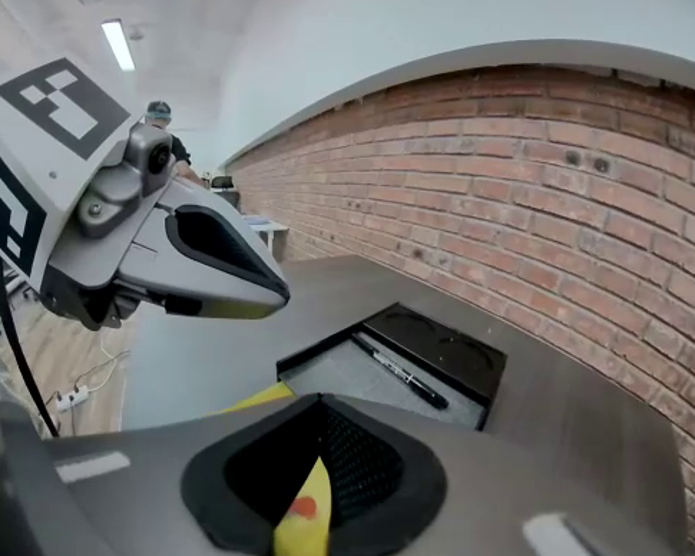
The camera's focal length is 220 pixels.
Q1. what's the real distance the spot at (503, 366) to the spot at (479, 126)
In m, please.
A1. 0.597

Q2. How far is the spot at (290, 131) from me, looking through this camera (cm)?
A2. 127.2

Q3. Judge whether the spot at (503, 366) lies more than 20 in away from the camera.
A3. Nope

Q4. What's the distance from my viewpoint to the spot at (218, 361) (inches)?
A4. 11.0

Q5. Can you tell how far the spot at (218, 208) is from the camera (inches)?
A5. 5.0

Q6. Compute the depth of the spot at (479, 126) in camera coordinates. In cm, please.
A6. 48.3

